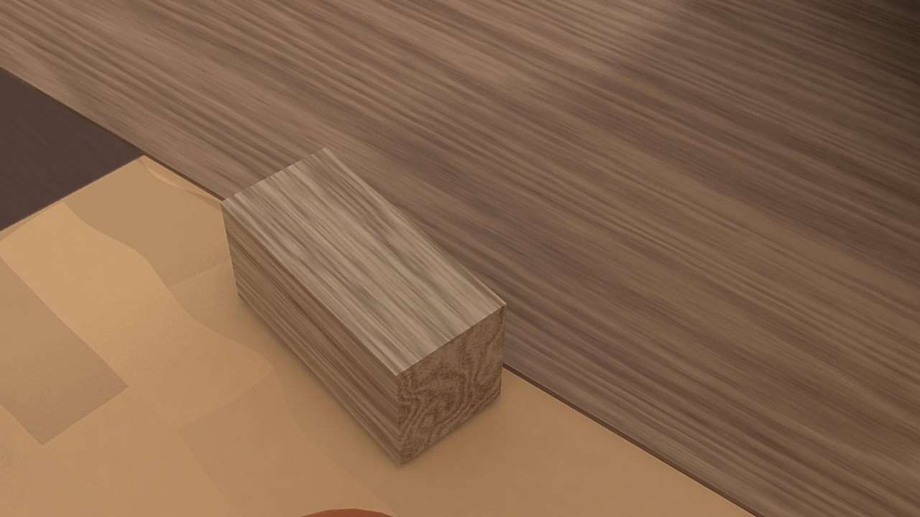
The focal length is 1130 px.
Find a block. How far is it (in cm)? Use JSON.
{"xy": [366, 301], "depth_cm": 27.0}
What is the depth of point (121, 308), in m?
0.318
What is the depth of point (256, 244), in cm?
28.6
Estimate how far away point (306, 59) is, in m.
0.394
